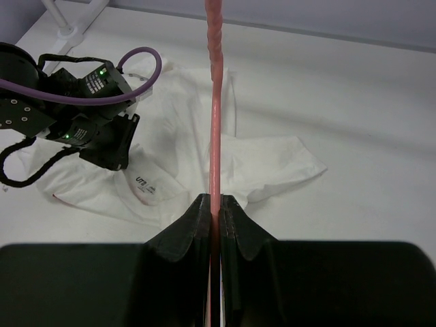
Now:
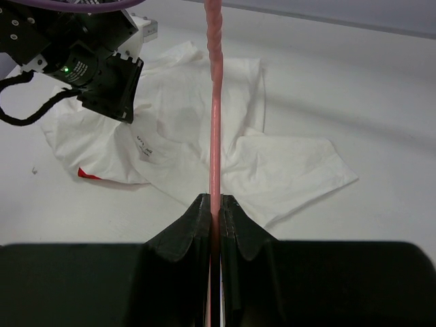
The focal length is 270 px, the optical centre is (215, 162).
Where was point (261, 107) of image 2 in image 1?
[232, 114]
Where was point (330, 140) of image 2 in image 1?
[299, 137]
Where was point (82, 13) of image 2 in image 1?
moved
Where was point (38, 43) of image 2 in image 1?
moved
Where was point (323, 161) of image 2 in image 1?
[294, 157]
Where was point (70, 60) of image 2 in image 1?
moved
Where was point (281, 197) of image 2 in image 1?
[259, 194]
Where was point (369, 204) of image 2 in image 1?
[339, 191]
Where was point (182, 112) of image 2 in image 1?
[158, 123]
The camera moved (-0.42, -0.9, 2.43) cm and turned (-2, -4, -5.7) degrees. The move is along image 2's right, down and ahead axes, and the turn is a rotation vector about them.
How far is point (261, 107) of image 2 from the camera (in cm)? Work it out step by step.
Match in image 1: (232, 114)
Lens distortion: small
Without the rotation = (232, 114) rotated by (2, 4, 5.7) degrees = (256, 107)
Disparity in x = 256 - 261 = -5 px, too small to triangulate
Depth ≈ 51.8 cm
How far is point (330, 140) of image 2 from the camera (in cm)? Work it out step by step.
Match in image 1: (299, 137)
Lens distortion: small
Without the rotation = (299, 137) rotated by (2, 4, 5.7) degrees = (323, 136)
Disparity in x = 323 - 330 = -7 px, too small to triangulate
Depth ≈ 46.7 cm
